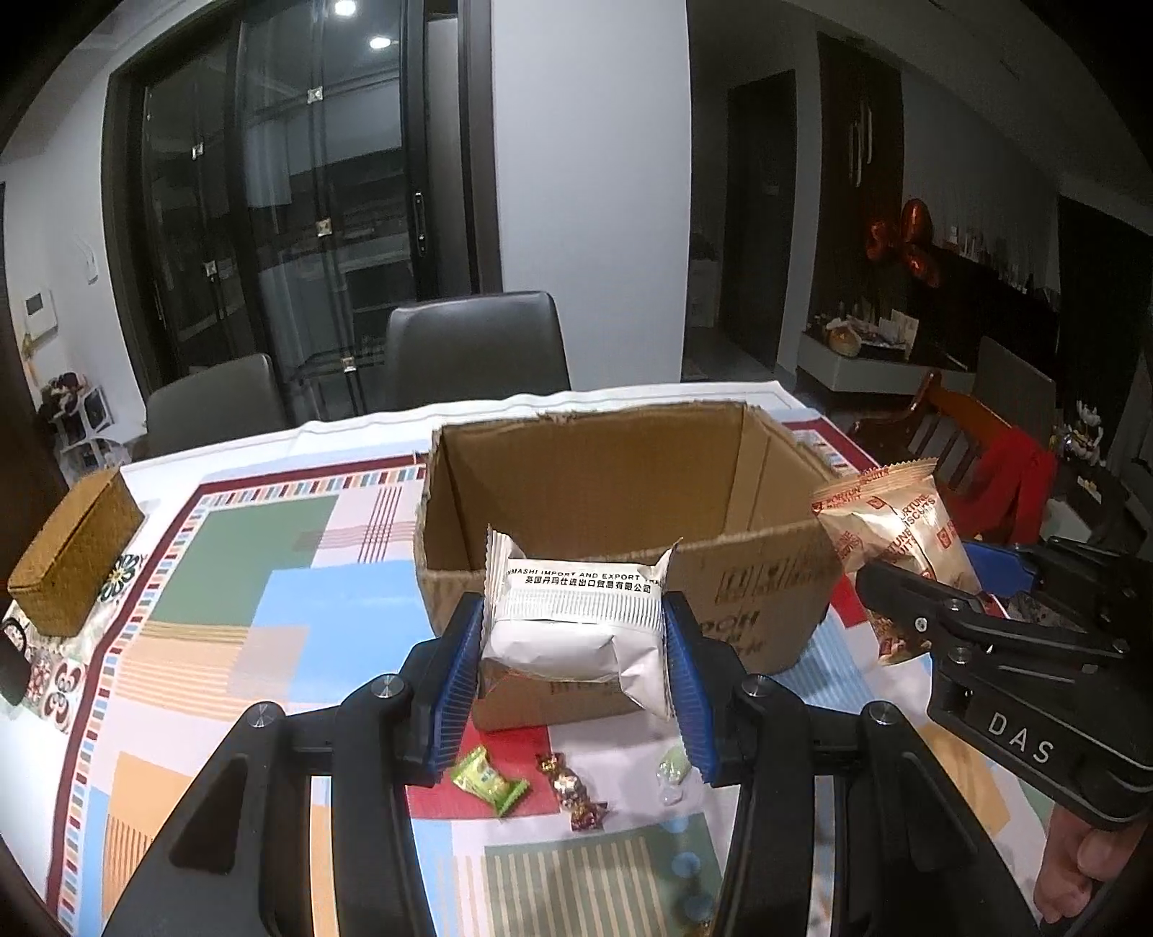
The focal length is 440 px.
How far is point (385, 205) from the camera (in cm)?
111.0
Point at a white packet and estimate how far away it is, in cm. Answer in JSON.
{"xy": [558, 619], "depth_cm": 9.9}
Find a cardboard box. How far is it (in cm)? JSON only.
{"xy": [718, 479], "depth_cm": 34.8}
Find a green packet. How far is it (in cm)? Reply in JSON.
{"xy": [474, 775], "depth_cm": 22.7}
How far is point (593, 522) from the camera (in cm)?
35.1
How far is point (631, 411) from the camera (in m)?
0.307
